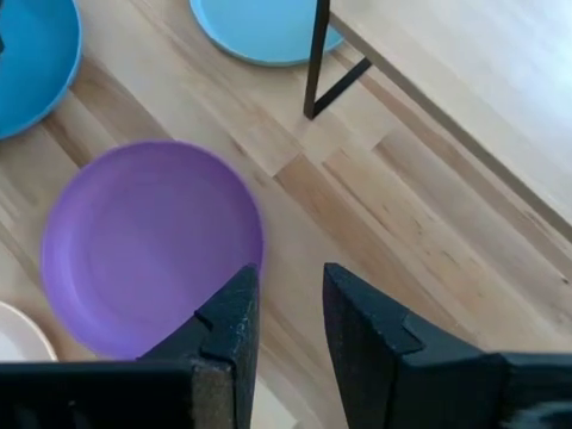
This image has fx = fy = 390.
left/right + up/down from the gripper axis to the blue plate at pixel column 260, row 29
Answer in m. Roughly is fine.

Left 0.01 metres and up 0.10 metres

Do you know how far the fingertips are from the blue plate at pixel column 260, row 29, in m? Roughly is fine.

Approximately 0.36 metres

